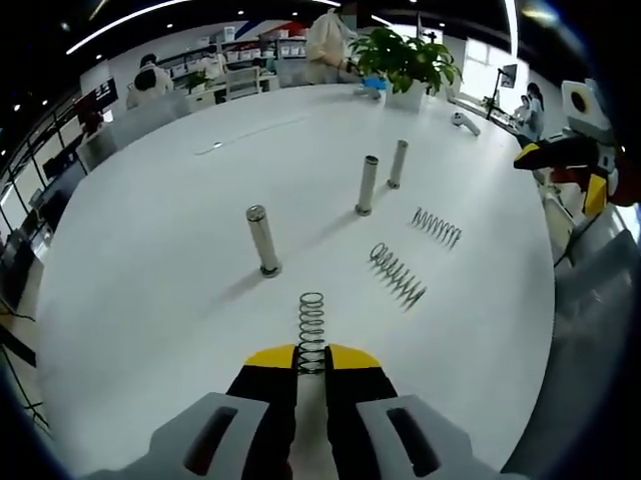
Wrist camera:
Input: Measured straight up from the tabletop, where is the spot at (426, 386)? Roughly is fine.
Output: Its height is 0 centimeters.
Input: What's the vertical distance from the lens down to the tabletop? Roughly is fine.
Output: The camera is at 13 centimeters.
